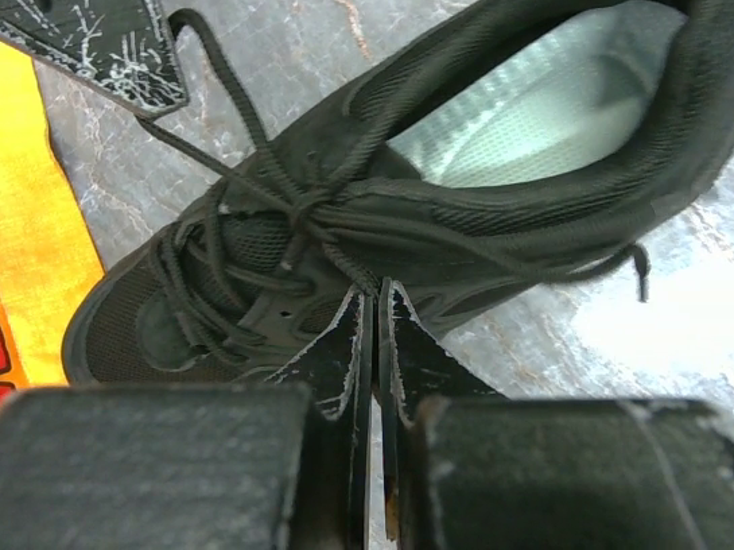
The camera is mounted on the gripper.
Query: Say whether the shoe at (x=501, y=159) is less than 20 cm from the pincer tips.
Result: Yes.
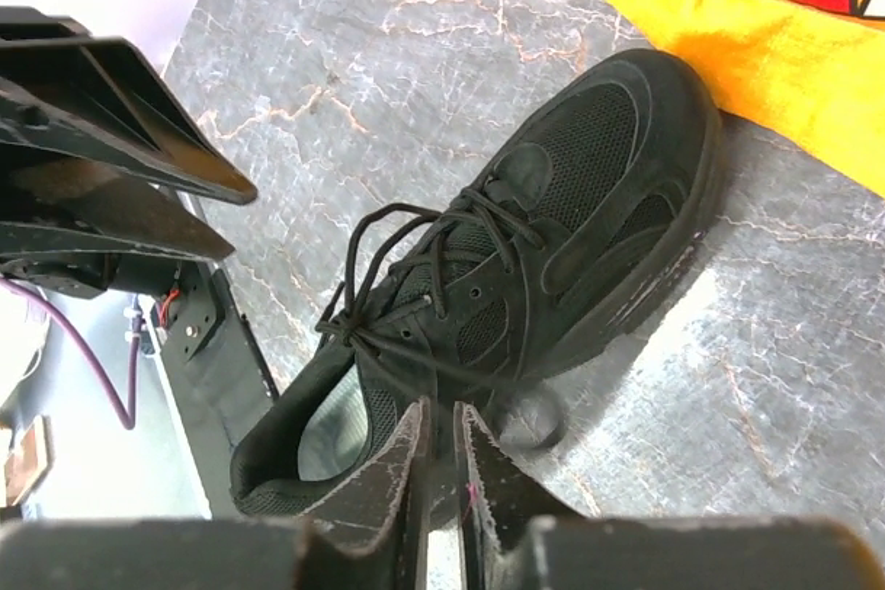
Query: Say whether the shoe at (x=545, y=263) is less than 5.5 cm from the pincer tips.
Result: No.
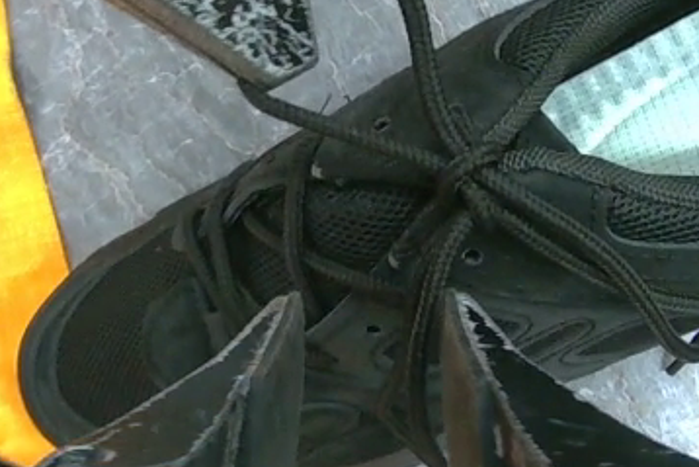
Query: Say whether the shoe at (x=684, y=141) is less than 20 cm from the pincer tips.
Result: Yes.
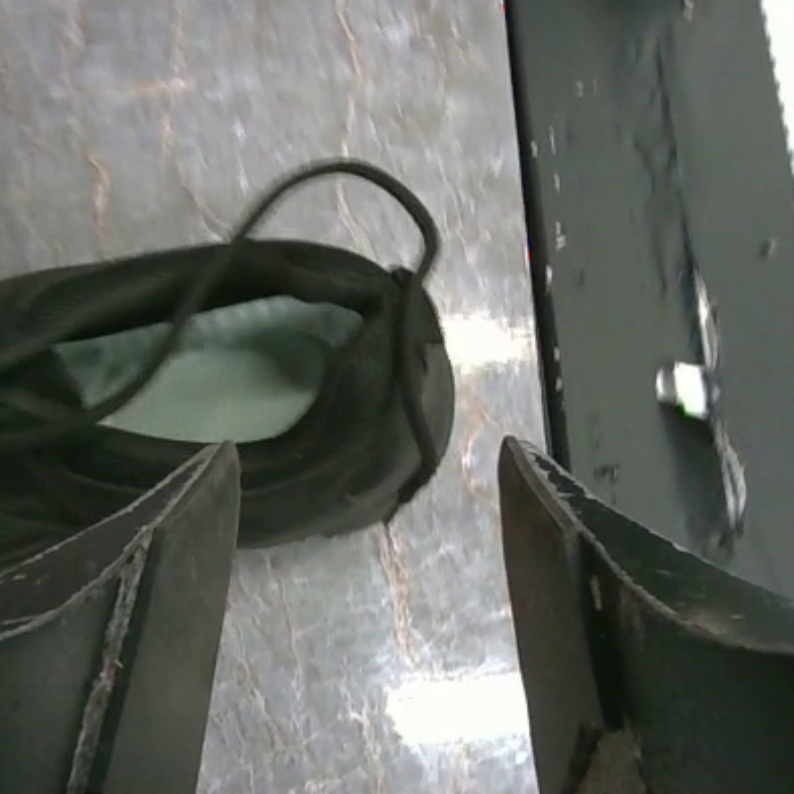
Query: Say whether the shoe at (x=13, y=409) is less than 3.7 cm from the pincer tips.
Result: No.
